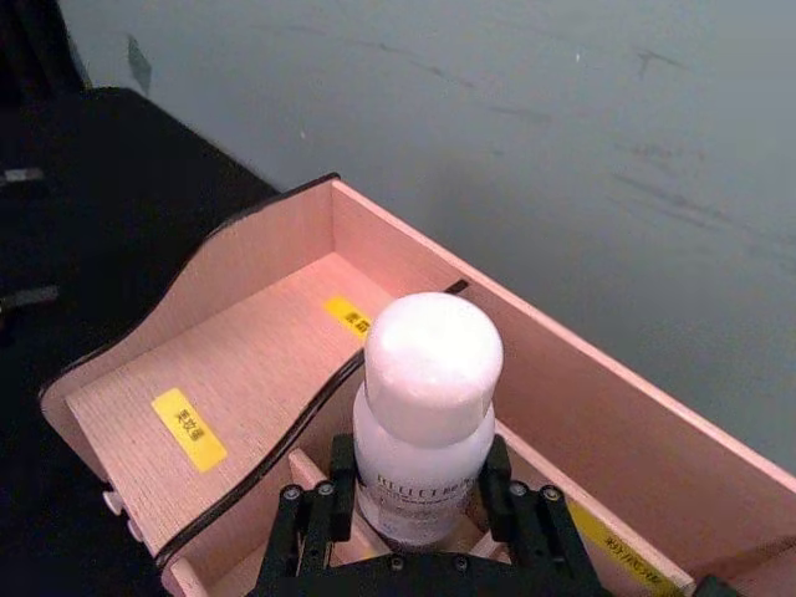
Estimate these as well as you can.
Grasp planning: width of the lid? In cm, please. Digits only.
3.3
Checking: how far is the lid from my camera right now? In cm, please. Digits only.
11.7
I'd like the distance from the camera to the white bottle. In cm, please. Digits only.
11.8
